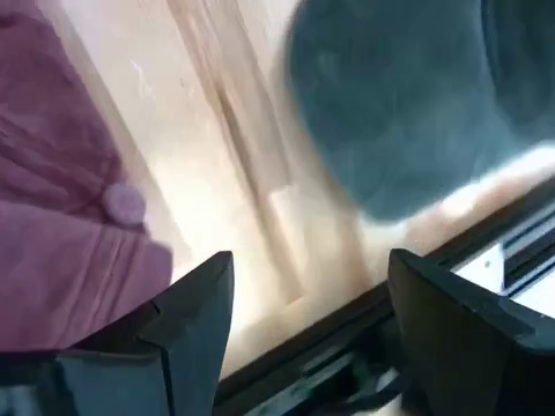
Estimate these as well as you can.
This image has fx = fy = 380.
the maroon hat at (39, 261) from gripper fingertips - 10 cm.
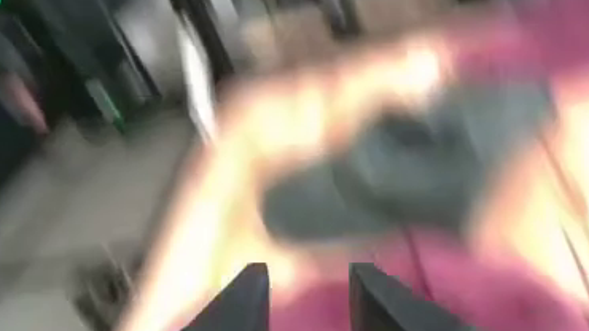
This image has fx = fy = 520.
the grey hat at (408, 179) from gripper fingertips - 34 cm.
